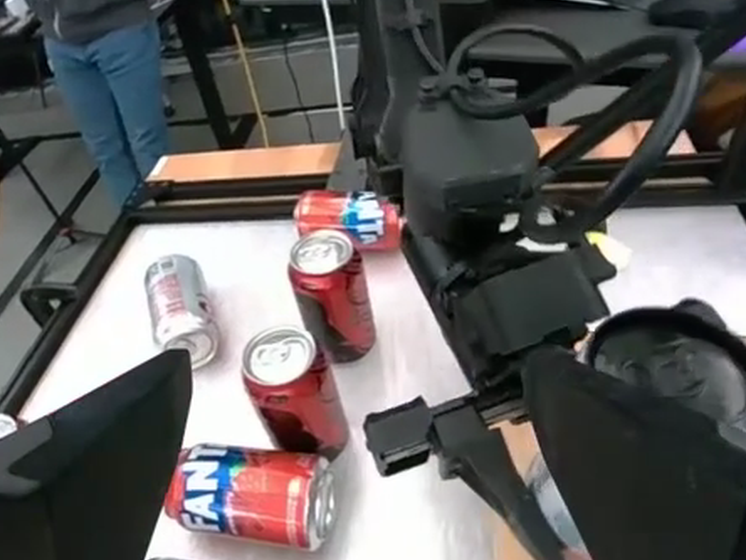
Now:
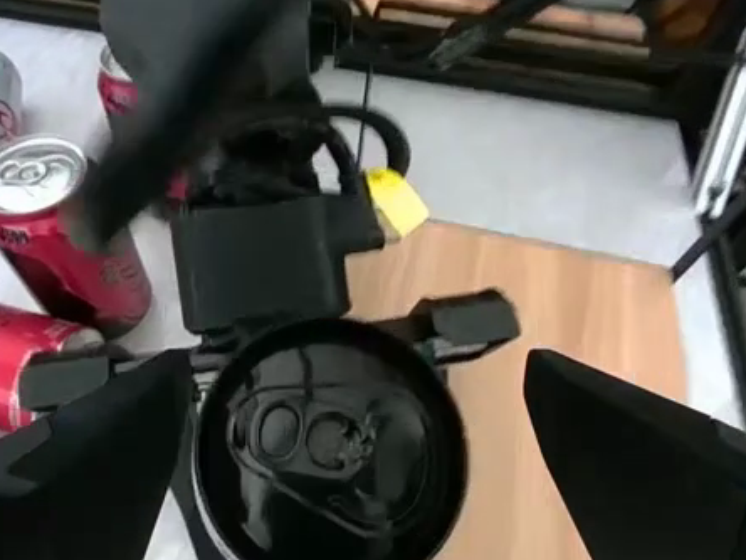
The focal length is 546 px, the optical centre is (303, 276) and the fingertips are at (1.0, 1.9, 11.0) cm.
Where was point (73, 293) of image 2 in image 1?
[308, 432]
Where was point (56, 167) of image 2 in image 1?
[293, 346]
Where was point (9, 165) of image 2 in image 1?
[261, 350]
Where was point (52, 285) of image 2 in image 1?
[295, 428]
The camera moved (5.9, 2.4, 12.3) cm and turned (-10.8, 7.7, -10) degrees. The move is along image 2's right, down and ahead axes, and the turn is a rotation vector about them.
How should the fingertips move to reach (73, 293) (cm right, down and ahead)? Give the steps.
Match in image 1: (308, 432)
Lens distortion: small
Corrected for the turn = (308, 432) rotated by (10.8, -7.7, 10) degrees = (218, 319)
Shift in x = 218 - 73 = 145 px
Pixels from centre = 218 - 303 = -85 px
Depth = (focal length * move right - pixels from centre * move ahead) / shift = (546 * 5.9 - (-85) * 12.3) / 145 = (3221.4 - (-1045.5)) / 145 = 4266.9 / 145 = 29.4 cm
Right of the camera = (x - centre x) * depth / focal length = (73 - 303) * 29.4 / 546 = -12.4 cm
Down from the camera = (y - centre y) * depth / focal length = (293 - 276) * 29.4 / 546 = 0.9 cm
From the fingertips = (right, down, depth) - fingertips = (-12.4, 0.9, 29.4) - (1.0, 1.9, 11.0) = (-13.4, -1.0, 18.4) cm
If I closed now, would that point be between the fingertips? no
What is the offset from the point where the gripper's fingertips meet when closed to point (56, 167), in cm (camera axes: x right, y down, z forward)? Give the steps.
Match in image 1: (293, 346)
Lens distortion: small
Corrected for the turn = (293, 346) rotated by (10.8, -7.7, 10) degrees = (216, 234)
Shift in x = 216 - 56 = 160 px
Pixels from centre = 216 - 303 = -87 px
Depth = (focal length * move right - pixels from centre * move ahead) / shift = (546 * 5.9 - (-87) * 12.3) / 160 = (3221.4 - (-1070.1)) / 160 = 4291.5 / 160 = 26.8 cm
Right of the camera = (x - centre x) * depth / focal length = (56 - 303) * 26.8 / 546 = -12.1 cm
Down from the camera = (y - centre y) * depth / focal length = (167 - 276) * 26.8 / 546 = -5.4 cm
From the fingertips = (right, down, depth) - fingertips = (-12.1, -5.4, 26.8) - (1.0, 1.9, 11.0) = (-13.1, -7.3, 15.8) cm
If I closed now, would that point be between the fingertips? no
